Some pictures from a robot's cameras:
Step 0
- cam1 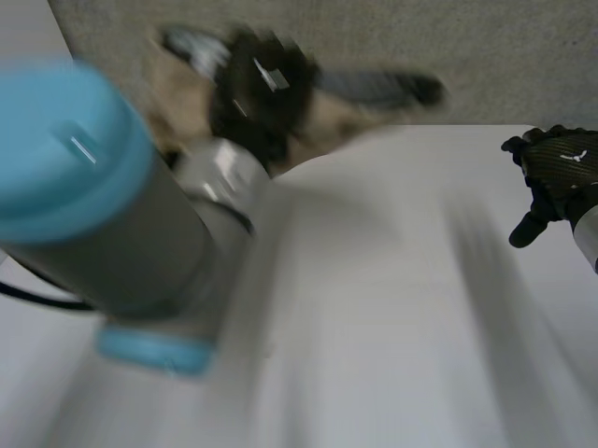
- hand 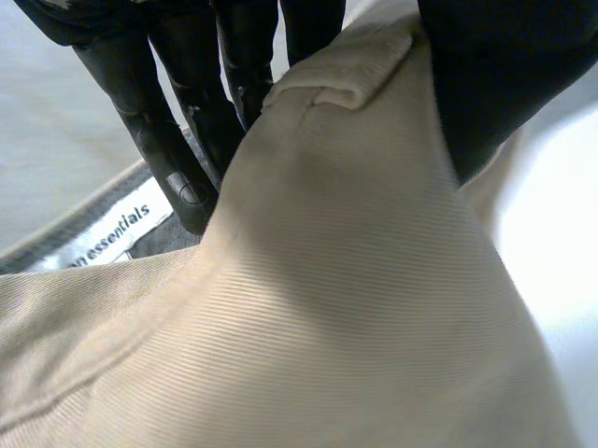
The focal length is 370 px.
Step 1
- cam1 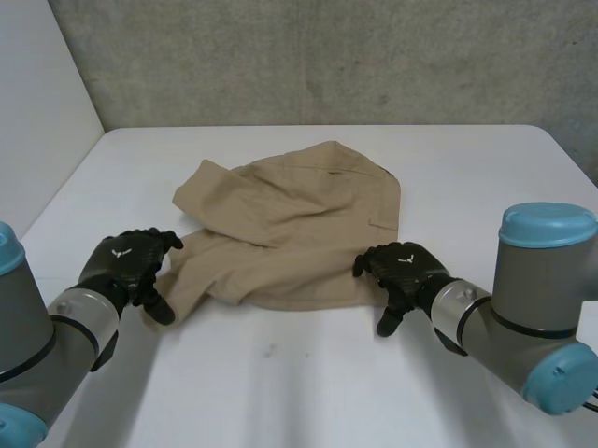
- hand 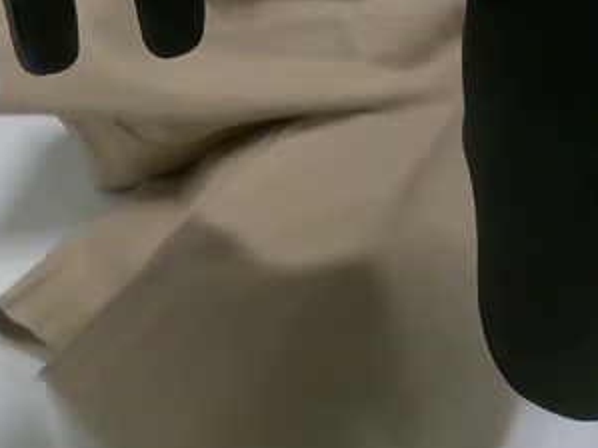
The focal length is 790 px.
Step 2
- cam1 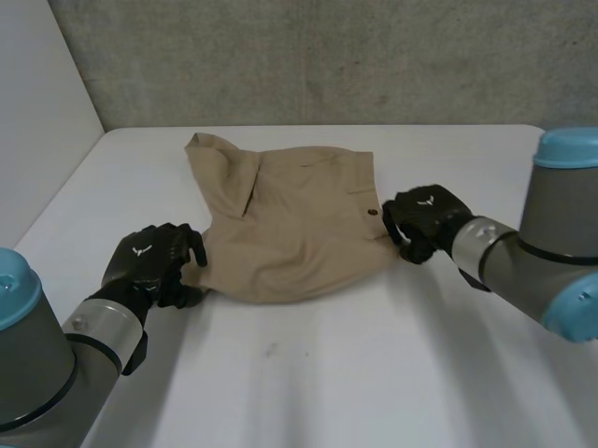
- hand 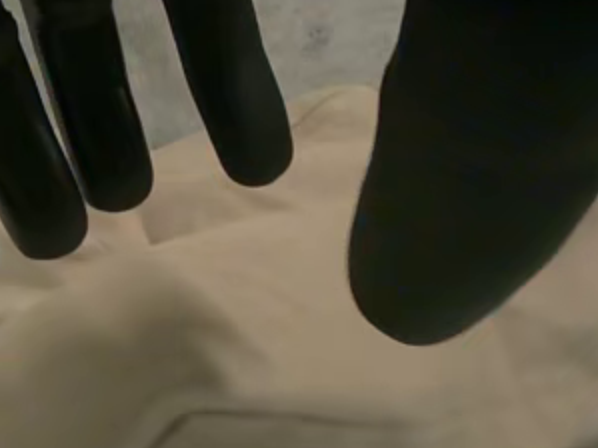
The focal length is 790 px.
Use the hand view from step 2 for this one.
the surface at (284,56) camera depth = 80.7 cm.
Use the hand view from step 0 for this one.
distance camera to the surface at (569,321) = 46.0 cm.
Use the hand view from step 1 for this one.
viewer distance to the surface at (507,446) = 19.2 cm.
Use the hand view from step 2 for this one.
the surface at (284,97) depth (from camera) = 81.8 cm.
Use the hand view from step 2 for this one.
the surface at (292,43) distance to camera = 80.7 cm.
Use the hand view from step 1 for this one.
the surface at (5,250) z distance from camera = 33.8 cm.
